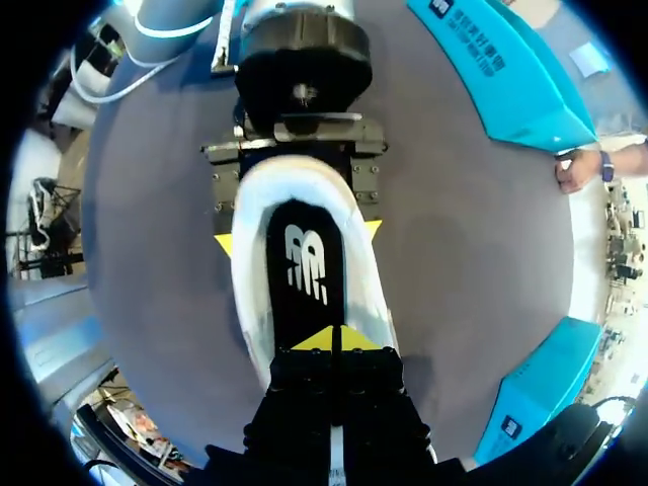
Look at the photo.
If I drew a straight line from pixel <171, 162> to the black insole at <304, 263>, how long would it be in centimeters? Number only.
19.1
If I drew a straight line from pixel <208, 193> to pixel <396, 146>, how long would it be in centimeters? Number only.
19.8
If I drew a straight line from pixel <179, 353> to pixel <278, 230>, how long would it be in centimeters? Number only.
20.0
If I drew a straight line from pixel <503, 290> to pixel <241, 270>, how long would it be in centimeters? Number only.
31.5
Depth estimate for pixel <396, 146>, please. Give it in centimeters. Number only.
20.0
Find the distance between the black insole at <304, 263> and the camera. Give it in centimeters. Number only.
15.3
